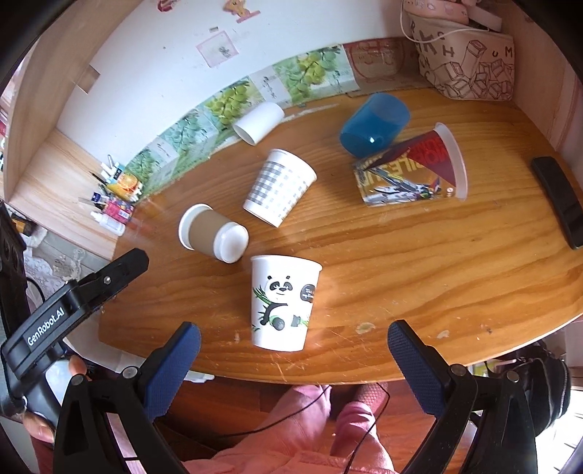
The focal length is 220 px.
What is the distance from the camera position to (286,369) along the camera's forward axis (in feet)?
0.748

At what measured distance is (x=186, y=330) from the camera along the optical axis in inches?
3.79

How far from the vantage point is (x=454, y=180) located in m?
0.169

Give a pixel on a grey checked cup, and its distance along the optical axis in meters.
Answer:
(278, 191), 0.260 meters

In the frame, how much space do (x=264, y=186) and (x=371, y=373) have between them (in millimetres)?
239

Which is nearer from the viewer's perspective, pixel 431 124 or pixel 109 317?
pixel 431 124

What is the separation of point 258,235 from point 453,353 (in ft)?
0.929

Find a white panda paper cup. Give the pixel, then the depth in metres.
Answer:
(282, 302), 0.199 metres

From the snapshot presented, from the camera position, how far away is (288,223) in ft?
0.984

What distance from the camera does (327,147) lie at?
0.328 meters

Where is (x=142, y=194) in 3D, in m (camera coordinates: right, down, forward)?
(-0.494, -0.203, 0.586)

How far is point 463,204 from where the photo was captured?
210 millimetres

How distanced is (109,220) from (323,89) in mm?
700

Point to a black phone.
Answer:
(557, 201)

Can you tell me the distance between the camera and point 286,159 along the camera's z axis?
0.253 m

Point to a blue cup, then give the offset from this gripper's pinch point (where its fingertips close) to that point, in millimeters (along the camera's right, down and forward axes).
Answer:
[375, 123], offset (103, -211, 113)

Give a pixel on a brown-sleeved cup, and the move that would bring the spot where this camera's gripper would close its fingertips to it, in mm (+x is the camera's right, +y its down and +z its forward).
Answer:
[211,233], offset (-108, -67, 144)

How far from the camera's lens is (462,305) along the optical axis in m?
0.178

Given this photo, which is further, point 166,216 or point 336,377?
point 166,216

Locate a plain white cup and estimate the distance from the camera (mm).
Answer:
(258,121), 366 mm

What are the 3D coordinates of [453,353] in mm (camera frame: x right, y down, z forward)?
(154, 94, 165)

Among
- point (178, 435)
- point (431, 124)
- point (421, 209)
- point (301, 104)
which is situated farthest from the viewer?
point (178, 435)

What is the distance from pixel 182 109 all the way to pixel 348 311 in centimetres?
58.2
